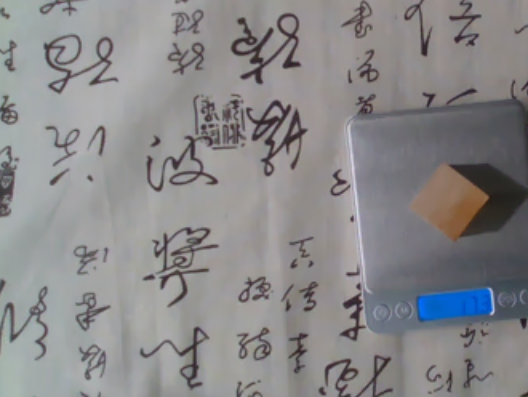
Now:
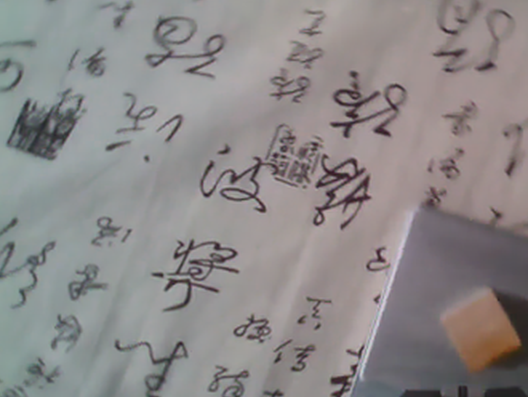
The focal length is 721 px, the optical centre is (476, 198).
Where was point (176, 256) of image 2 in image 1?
[157, 255]
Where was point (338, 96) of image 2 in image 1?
[236, 48]
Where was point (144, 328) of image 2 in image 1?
[159, 329]
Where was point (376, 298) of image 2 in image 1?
[351, 217]
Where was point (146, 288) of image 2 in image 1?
[144, 294]
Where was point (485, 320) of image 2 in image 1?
[449, 191]
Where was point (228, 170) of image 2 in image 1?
[167, 158]
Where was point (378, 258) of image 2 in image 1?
[338, 181]
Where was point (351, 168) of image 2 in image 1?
[277, 111]
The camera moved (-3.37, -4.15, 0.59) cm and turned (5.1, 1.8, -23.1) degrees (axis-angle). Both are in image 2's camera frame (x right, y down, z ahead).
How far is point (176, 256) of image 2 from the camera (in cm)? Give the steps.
Match in image 1: (157, 255)
Lens distortion: small
Corrected for the turn = (157, 255) rotated by (-5.1, -1.8, 23.1) degrees = (119, 182)
Shift in y = 182 - 256 = -74 px
Pixels from centre = 182 - 198 = -16 px
Depth = (focal length * move down - pixels from centre * move ahead) / shift = (721 * (-4.15) - (-16) * 0.59) / (-74) = (-2992.15 - (-9.44)) / (-74) = -2982.71 / (-74) = 40.3 cm
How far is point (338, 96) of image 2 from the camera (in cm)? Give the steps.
Match in image 1: (236, 48)
Lens distortion: small
Corrected for the turn = (236, 48) rotated by (-5.1, -1.8, 23.1) degrees = (281, 26)
Shift in y = 26 - 96 = -70 px
Pixels from centre = 26 - 198 = -172 px
Depth = (focal length * move down - pixels from centre * move ahead) / shift = (721 * (-4.15) - (-172) * 0.59) / (-70) = (-2992.15 - (-101.48)) / (-70) = -2890.67 / (-70) = 41.3 cm
